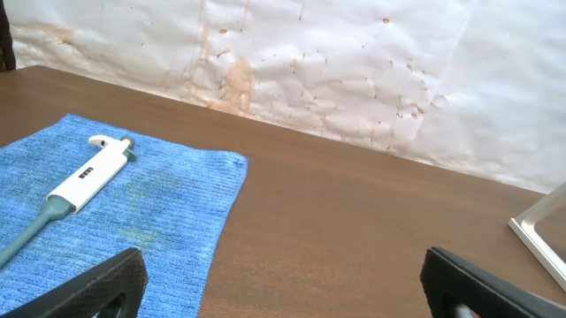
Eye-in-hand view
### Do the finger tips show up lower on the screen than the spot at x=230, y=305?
no

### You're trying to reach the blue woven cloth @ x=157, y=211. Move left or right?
left

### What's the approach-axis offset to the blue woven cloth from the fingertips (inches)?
7.5

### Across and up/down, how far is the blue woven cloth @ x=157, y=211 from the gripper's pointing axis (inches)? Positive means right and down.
[-6.0, 5.0]

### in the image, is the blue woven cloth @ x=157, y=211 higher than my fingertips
yes

